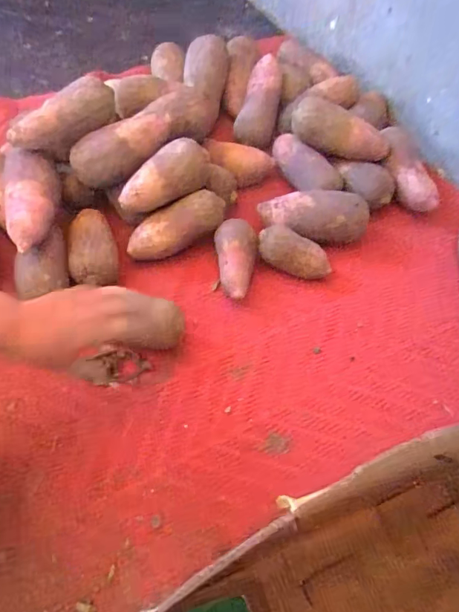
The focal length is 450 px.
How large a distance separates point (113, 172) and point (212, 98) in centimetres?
26.0

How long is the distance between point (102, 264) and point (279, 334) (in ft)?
0.877

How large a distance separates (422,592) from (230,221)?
502mm

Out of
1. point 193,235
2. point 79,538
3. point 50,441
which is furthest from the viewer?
point 193,235

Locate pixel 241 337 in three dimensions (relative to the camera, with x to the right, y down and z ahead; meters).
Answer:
(0.016, 0.044, 0.641)

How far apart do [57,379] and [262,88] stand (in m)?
0.580

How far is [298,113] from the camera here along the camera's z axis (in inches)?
27.58

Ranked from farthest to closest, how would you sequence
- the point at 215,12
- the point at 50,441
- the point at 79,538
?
the point at 215,12 → the point at 50,441 → the point at 79,538

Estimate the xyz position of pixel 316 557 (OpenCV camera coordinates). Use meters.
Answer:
(0.097, 0.280, 0.507)

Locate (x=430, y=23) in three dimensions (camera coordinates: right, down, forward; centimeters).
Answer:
(31.5, -44.3, 71.3)

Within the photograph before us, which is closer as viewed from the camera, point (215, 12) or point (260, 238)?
point (260, 238)

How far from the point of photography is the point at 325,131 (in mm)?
705

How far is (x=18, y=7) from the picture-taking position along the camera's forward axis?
93.2 cm

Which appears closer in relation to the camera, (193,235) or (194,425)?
(194,425)

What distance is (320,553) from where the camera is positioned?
509 millimetres

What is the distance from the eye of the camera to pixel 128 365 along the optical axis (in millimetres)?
606

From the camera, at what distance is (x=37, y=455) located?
1.816 ft

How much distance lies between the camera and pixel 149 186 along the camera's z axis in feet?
2.092

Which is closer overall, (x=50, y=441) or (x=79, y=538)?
(x=79, y=538)

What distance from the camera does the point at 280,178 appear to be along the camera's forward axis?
0.748 m

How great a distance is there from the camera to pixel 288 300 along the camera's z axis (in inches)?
26.32

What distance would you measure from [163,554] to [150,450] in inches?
4.56

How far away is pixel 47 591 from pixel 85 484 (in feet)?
0.360
